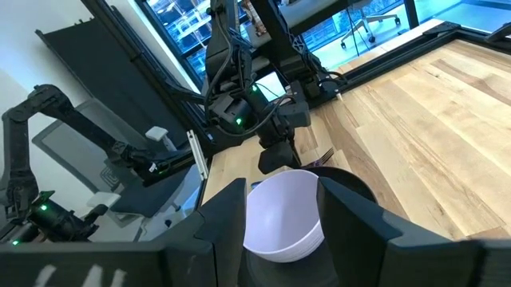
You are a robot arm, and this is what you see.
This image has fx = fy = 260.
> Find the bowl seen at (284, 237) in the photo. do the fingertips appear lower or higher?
higher
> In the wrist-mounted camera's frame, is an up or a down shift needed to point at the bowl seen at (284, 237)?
down
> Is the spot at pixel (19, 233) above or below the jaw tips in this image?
below
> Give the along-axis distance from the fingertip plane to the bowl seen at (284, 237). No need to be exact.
about 0.24 m
